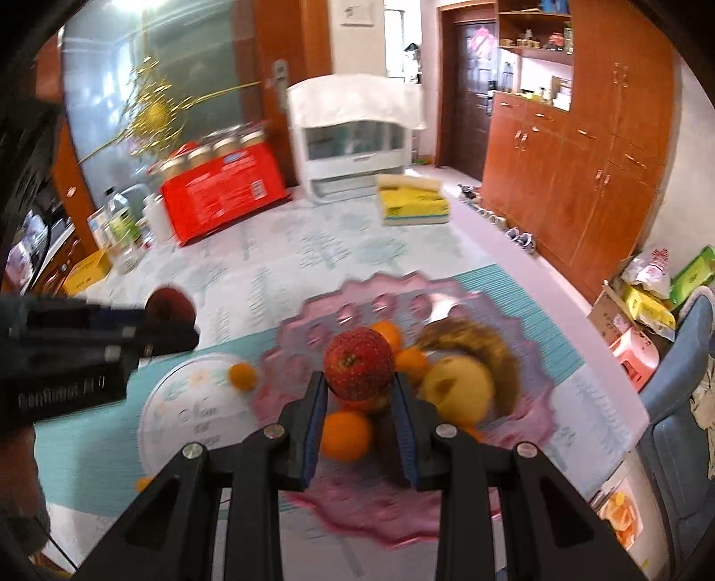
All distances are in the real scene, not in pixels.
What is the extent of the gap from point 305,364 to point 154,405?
0.226 metres

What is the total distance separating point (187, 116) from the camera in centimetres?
47.7

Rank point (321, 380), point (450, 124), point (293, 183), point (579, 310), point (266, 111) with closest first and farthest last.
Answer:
point (321, 380)
point (579, 310)
point (266, 111)
point (293, 183)
point (450, 124)

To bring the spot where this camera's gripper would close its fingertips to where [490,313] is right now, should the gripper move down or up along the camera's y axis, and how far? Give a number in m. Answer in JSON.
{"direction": "up", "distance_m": 0.030}

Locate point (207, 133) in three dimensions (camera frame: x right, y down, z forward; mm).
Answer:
(-405, -466, 540)

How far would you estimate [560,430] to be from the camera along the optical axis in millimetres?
224

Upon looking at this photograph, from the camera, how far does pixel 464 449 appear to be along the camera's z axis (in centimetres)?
6.8

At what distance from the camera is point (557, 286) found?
0.382m

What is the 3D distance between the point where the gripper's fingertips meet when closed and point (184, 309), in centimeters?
10.5

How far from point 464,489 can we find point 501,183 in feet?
7.481

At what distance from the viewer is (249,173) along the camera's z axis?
0.527m

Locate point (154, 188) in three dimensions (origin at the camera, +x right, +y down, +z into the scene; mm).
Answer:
(-520, -305, 503)

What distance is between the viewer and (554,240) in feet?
4.824

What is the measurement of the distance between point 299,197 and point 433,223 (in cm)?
33.6

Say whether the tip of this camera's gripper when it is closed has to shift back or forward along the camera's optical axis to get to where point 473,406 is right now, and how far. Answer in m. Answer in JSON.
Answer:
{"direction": "forward", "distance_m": 0.076}

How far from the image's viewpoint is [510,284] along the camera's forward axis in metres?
0.390

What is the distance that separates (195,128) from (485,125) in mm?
2773

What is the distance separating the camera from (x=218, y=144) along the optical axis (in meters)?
0.481

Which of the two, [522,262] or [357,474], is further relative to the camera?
[522,262]

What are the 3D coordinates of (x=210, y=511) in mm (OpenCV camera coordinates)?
(-41, 56, 51)

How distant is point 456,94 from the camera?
7.446ft

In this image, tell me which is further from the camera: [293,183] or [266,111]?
[293,183]

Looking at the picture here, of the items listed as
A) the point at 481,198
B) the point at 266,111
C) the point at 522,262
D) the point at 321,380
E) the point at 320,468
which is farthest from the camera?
the point at 481,198

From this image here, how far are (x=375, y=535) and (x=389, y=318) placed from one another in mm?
225

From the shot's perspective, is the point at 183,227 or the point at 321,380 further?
the point at 183,227

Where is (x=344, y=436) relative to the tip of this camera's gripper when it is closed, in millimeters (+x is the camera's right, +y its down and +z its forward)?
(-12, 66, 71)

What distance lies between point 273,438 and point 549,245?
2047mm
